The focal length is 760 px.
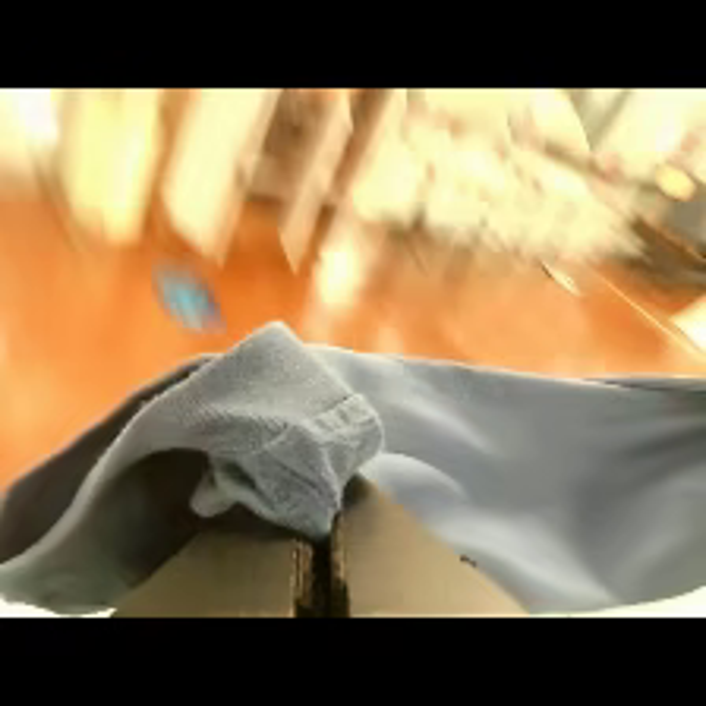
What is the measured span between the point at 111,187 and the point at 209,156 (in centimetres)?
20.6

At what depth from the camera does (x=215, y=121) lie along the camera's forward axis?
1.49m

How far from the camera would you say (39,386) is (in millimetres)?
1102

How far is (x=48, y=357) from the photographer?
1160 mm

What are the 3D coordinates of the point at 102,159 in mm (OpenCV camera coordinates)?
(-447, -407, 1492)

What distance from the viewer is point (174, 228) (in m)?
1.60

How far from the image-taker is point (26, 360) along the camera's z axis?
1138 mm

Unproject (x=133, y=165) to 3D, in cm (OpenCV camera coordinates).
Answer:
(-38.9, -39.9, 150.9)

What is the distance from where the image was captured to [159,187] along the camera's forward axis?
1548 millimetres

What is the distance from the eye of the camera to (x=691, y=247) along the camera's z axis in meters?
2.45

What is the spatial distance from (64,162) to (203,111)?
11.33 inches

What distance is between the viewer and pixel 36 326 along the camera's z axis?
3.984 ft

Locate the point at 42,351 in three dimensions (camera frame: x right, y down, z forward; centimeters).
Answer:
(-44.2, -2.1, 116.8)

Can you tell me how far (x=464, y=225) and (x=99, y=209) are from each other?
103.4 centimetres

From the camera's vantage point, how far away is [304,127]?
1.73 meters

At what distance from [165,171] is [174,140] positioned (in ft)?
0.22
